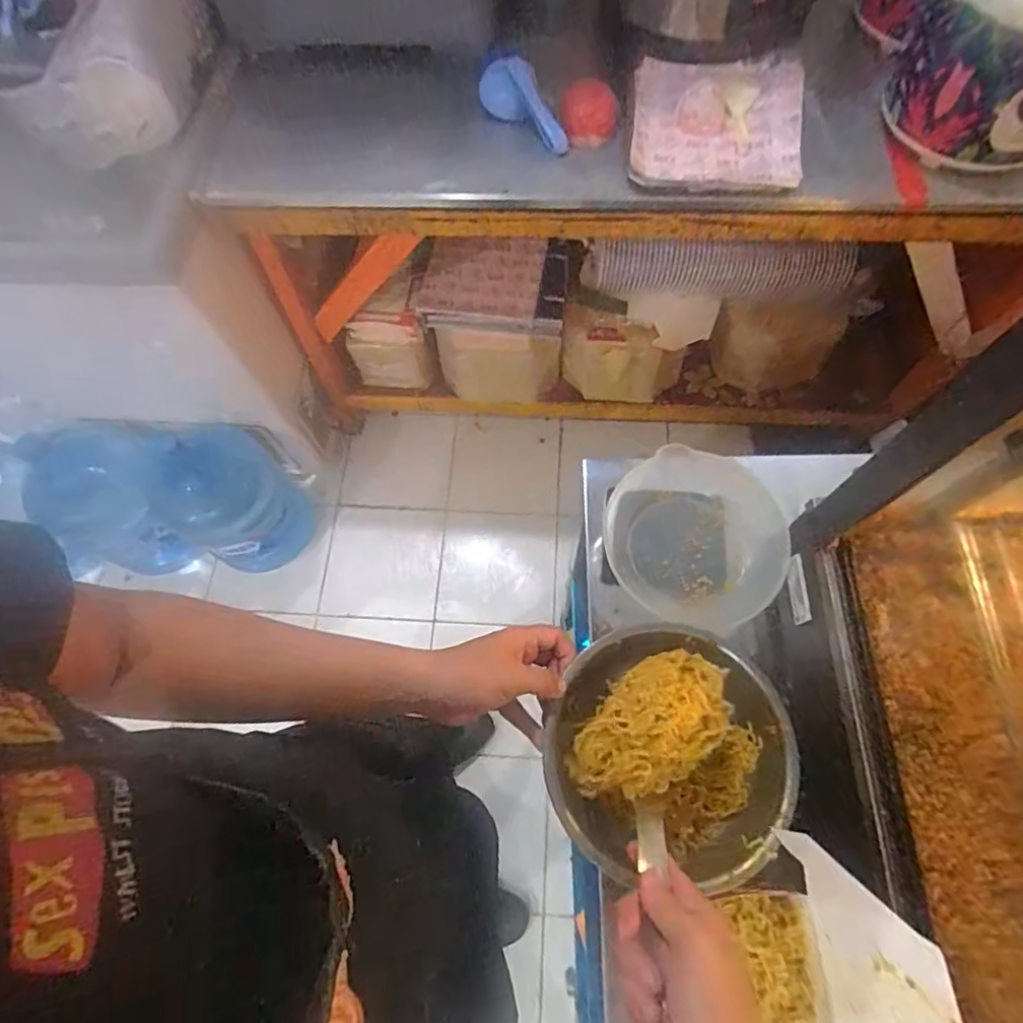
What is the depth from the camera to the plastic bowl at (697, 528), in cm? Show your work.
Opposite edges: (696, 450), (696, 629)
Real span across the line of sight ≈ 17.9 cm
Apparent span = 629 - 450 = 179 px
Focal length ≈ 580 px
Distance from the camera = focal length × real span / apparent span = 580 × 17.9 / 179 = 58.0 cm
